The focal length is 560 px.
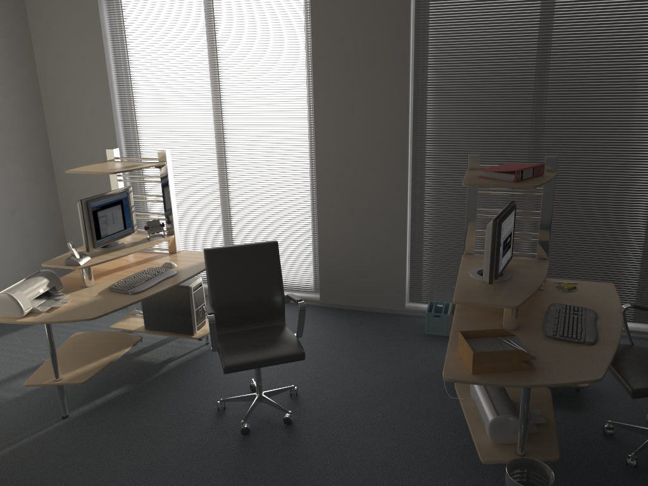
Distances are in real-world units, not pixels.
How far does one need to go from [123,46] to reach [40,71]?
2.92 ft

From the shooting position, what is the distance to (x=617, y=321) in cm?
315

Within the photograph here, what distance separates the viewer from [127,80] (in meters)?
5.35

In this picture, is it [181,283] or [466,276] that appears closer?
[466,276]

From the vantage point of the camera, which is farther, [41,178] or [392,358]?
[41,178]

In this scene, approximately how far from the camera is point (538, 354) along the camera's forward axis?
2819 millimetres

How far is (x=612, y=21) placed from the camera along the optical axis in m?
3.98

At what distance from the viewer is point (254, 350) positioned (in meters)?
3.32

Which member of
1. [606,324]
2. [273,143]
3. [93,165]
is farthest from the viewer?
[273,143]

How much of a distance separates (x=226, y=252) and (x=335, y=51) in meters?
2.00

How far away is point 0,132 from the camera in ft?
16.7

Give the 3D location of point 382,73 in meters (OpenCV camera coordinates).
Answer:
(0.47, -1.35, 4.49)

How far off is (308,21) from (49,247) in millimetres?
3431

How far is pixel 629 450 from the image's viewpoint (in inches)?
126

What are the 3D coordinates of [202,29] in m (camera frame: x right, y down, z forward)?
(-1.08, -1.91, 5.01)

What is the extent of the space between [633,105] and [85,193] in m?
4.97

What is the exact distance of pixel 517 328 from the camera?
309 cm

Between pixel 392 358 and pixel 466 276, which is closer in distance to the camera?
pixel 466 276

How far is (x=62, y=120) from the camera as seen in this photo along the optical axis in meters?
5.51

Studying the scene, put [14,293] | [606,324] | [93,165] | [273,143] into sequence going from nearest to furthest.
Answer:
[606,324]
[14,293]
[93,165]
[273,143]

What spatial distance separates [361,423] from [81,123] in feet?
13.0

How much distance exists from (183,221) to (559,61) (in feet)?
11.8

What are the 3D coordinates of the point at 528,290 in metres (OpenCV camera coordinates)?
(1.17, 0.27, 3.20)
